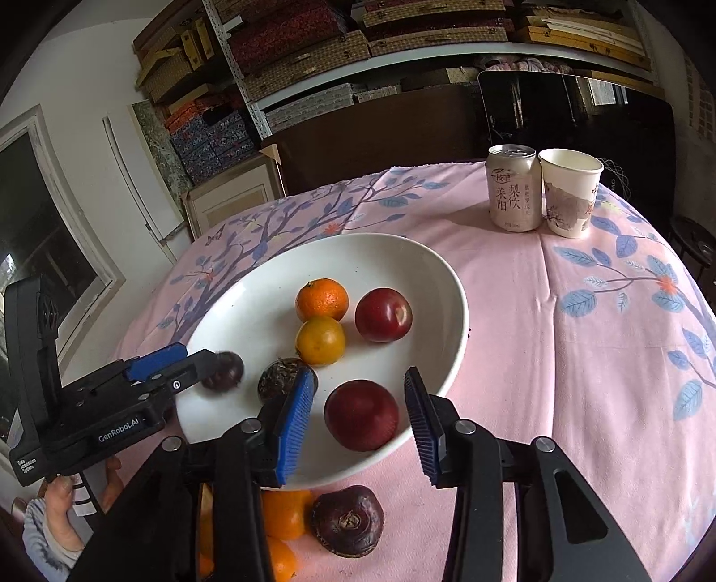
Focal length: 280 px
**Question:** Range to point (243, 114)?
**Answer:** 99.4 centimetres

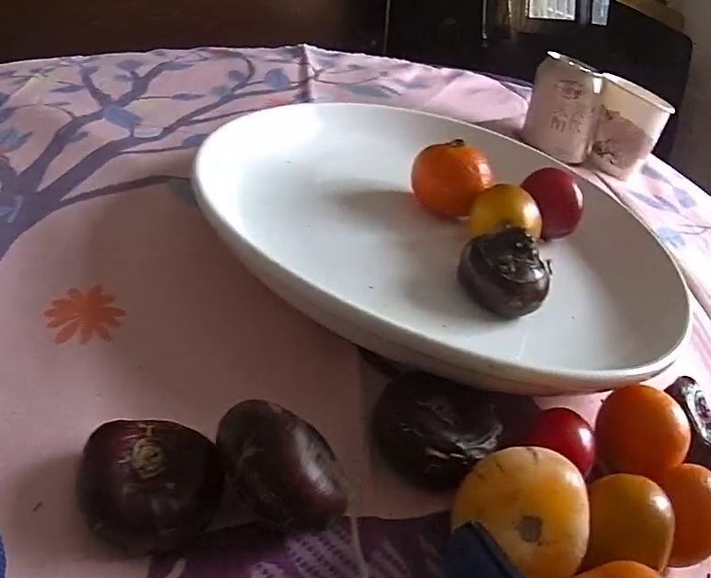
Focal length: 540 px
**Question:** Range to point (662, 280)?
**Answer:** 25.8 centimetres

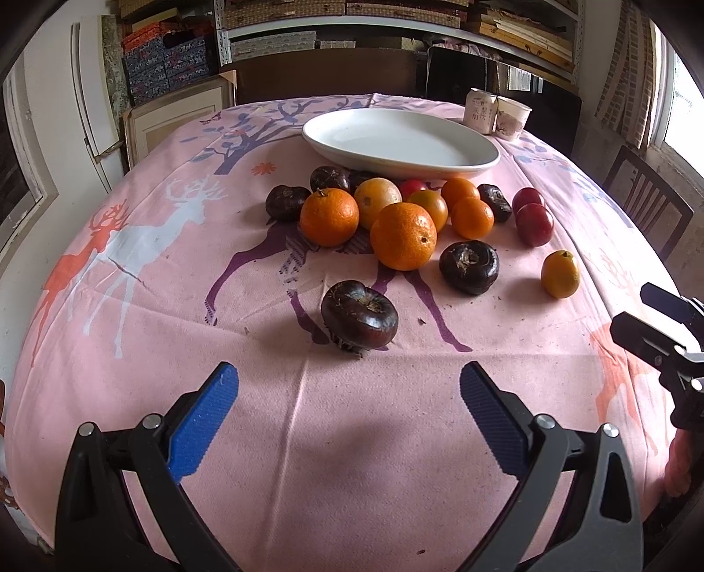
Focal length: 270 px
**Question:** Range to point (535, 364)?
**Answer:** 13.6 centimetres

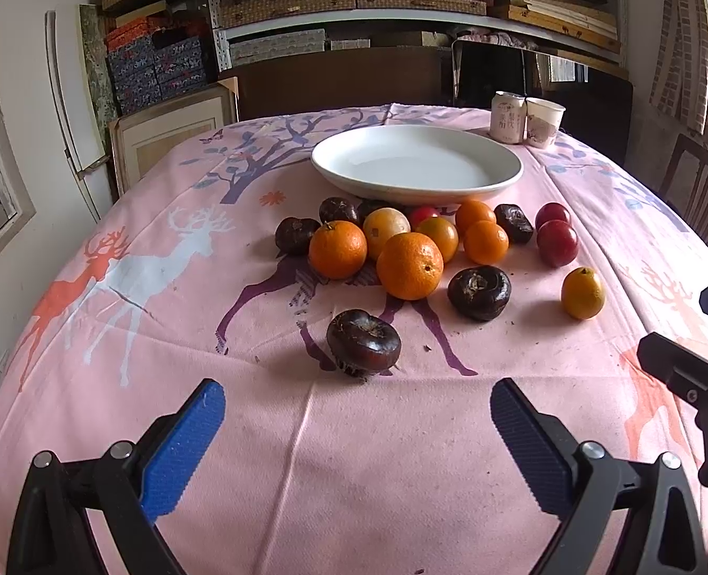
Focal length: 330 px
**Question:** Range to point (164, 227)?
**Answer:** 33.1 centimetres

